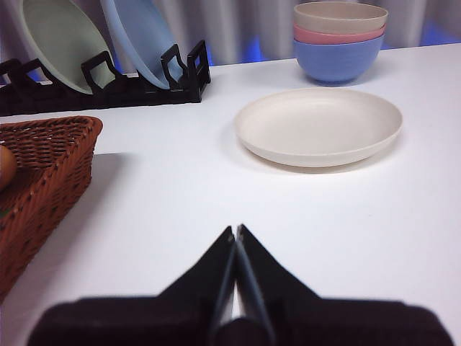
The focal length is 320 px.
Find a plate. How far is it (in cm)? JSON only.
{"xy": [315, 126], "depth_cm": 44.0}
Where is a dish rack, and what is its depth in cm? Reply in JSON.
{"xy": [24, 96], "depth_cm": 60.4}
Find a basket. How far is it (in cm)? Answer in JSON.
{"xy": [52, 149], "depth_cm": 38.7}
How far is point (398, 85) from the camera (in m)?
0.55
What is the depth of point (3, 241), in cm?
22.0
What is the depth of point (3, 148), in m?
0.34
